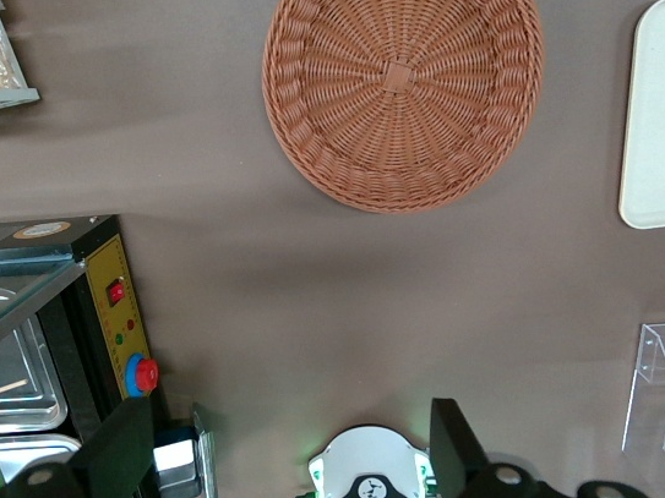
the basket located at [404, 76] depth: 53.8cm
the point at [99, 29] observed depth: 53.6cm
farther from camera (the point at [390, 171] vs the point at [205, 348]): The point at [205, 348]
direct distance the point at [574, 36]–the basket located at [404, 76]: 19.7cm
